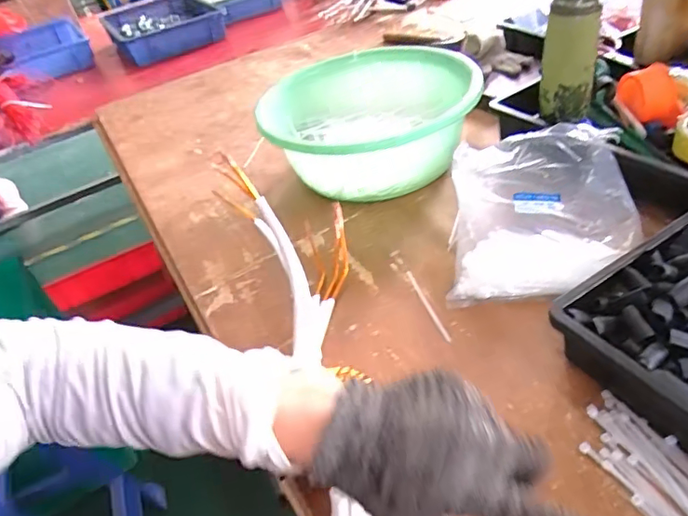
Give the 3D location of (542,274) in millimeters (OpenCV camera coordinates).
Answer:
(207, 17, 527)

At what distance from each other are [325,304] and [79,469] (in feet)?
2.790

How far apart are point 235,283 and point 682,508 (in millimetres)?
502

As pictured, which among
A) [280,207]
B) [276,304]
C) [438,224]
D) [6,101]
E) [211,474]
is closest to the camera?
[276,304]

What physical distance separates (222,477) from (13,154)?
859 mm

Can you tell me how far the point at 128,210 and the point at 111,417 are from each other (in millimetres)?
2118

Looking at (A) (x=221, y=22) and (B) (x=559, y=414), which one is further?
(A) (x=221, y=22)

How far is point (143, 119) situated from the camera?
109.6cm

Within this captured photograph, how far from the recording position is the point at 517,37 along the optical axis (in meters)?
0.995

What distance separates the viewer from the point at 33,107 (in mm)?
1206

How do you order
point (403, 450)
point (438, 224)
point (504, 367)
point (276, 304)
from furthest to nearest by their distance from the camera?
point (438, 224) > point (276, 304) > point (504, 367) > point (403, 450)

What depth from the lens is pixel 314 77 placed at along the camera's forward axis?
0.843 meters

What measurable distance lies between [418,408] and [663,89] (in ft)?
2.187

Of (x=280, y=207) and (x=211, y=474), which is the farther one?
(x=211, y=474)

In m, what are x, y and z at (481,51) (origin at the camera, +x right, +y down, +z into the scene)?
(0.250, -0.373, 0.923)

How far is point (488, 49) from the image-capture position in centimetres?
94.0

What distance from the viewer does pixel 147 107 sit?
1.106 metres

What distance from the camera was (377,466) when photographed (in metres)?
0.278

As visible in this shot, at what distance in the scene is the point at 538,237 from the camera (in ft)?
1.799

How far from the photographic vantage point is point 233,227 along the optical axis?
76.0cm

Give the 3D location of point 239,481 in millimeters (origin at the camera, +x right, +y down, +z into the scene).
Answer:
(-247, 535, 1271)

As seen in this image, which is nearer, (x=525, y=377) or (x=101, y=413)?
(x=101, y=413)

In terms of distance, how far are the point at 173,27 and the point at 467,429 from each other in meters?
1.495
